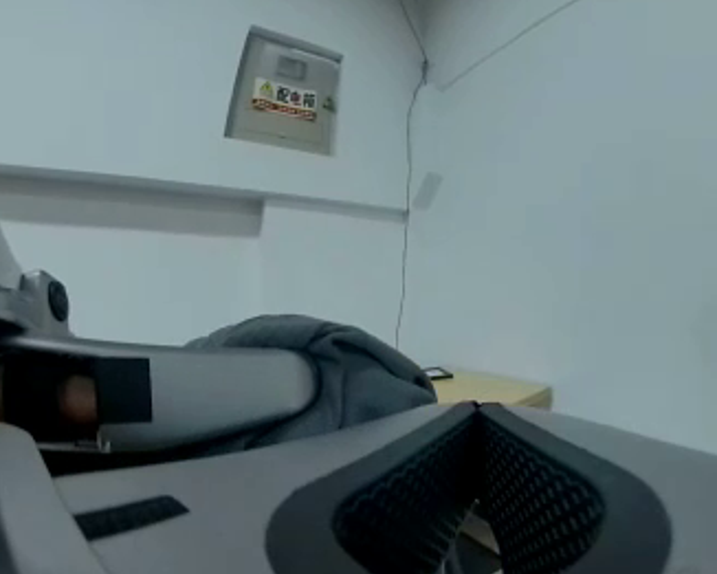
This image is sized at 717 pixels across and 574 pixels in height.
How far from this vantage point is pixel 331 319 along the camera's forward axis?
4.449 feet

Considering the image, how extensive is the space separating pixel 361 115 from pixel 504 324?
3.453 ft

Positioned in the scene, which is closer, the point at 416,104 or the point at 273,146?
the point at 273,146

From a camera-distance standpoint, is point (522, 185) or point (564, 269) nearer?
point (564, 269)

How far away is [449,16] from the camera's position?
4.202 ft

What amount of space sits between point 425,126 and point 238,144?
2.580 feet

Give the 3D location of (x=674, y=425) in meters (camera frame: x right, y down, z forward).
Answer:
(0.733, 0.394, 0.561)

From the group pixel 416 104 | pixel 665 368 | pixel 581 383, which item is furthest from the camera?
pixel 416 104

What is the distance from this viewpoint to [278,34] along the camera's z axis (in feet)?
4.00

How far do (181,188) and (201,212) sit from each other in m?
0.12

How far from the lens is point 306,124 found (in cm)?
129.4

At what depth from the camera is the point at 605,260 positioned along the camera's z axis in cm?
71.9

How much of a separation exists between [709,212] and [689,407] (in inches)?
19.47

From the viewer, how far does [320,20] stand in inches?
50.39

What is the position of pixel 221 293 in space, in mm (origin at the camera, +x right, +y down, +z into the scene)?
(-507, 30, 1293)

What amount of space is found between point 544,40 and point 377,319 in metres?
1.27

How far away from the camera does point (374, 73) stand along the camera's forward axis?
1.38 meters

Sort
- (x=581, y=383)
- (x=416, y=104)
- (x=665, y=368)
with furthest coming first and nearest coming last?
(x=416, y=104) > (x=581, y=383) > (x=665, y=368)

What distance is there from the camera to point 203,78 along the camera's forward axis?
1.12 metres

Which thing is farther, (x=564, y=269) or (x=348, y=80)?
(x=348, y=80)

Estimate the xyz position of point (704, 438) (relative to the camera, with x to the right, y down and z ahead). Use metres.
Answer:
(0.768, 0.421, 0.486)

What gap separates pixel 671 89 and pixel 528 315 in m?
0.81

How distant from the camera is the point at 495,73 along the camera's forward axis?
104.6 cm
